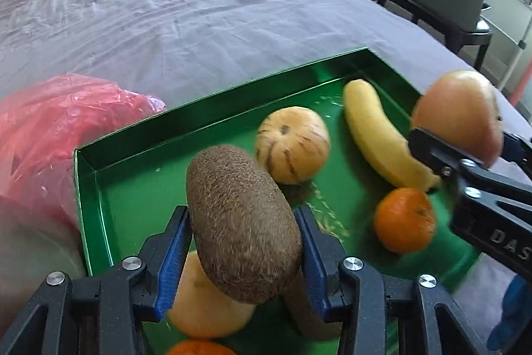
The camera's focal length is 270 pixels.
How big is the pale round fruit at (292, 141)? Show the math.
Real size ~ 5.3 cm
Endpoints: (292, 107), (292, 184)
Size in the image = 184 - 107 = 77 px
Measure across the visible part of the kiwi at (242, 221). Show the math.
Real size ~ 3.9 cm
Endpoints: (195, 241), (288, 203)
Size in the image = sqrt((288 - 195)**2 + (241 - 203)**2) = 100 px
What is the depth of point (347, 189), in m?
0.186
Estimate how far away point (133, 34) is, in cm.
33.9
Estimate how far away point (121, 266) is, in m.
0.070
